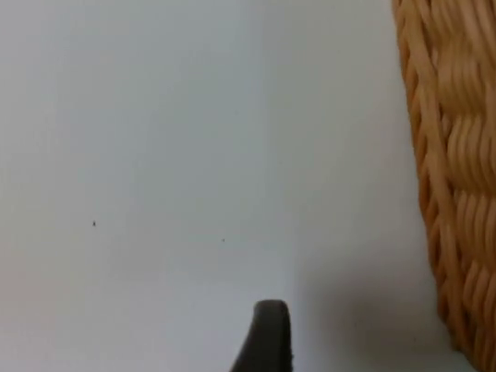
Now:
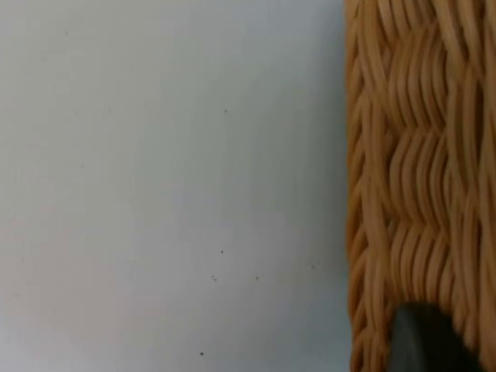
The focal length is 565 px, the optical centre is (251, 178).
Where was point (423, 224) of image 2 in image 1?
moved
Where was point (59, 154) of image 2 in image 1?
[327, 38]
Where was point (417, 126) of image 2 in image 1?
moved
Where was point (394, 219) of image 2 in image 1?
moved
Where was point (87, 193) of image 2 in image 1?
[349, 76]
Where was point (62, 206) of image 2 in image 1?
[328, 86]
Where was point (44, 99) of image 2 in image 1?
out of view
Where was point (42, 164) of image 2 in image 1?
[314, 46]
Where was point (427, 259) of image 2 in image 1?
moved
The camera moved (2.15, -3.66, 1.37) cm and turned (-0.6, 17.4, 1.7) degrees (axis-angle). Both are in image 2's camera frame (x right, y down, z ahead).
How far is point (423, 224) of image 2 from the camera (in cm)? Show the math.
Match in image 1: it moved, so can't triangulate
Estimated depth ≈ 11.8 cm
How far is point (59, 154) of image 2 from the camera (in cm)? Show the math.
Match in image 1: (327, 38)
Lens distortion: small
With the camera's turn undone = (327, 38) rotated by (0.6, -17.4, -1.7) degrees = (150, 31)
Shift in y = 31 - 154 = -123 px
Pixels from centre = 31 - 178 = -147 px
Depth = (focal length × move down - pixels from centre × move ahead) / shift = (565 × (-3.66) - (-147) × 1.37) / (-123) = (-2067.9 - (-201.39)) / (-123) = -1866.51 / (-123) = 15.2 cm
